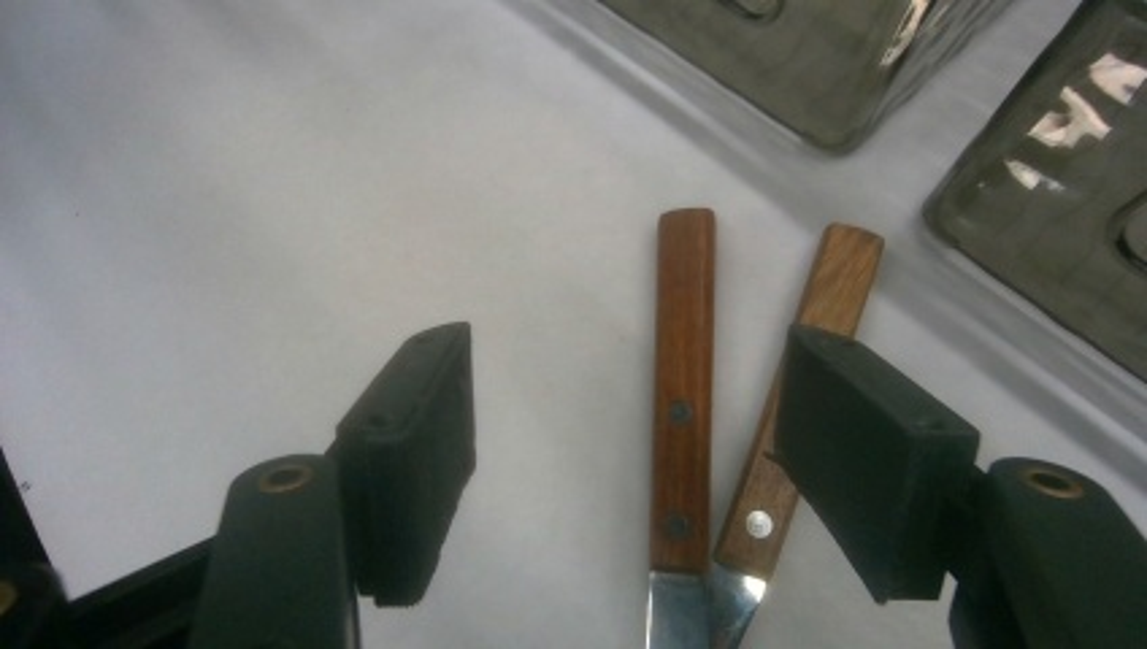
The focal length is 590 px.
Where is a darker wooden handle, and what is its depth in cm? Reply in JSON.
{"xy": [685, 231], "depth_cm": 16.6}
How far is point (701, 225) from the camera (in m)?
0.17
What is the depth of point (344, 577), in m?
0.05
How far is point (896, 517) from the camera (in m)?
0.07
